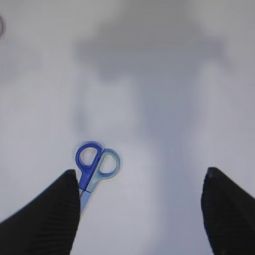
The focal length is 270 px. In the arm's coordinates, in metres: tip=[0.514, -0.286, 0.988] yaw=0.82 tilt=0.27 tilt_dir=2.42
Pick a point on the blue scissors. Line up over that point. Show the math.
Blue scissors: at (95, 165)
Where the gripper would land: (138, 114)
Offset right in the image ≈ -0.051 m
Offset up in the image ≈ -0.060 m
Image right, in the arm's axes = (cos(yaw), sin(yaw)) = (cos(0.82), sin(0.82)) = (0.682, 0.731)
Image up, in the arm's axes = (-sin(yaw), cos(yaw)) = (-0.731, 0.682)
Move = offset right · image right + offset up · image up = -0.051 · (0.682, 0.731) + (-0.060) · (-0.731, 0.682) = (0.009, -0.078) m
Target = tip + move = (0.514, -0.286) + (0.009, -0.078) = (0.523, -0.364) m
Distance to move = √(0.009² + (-0.078)²) = 0.079 m
Already lined up (within 0.02 m)? 0.079 ≥ 0.02, so no
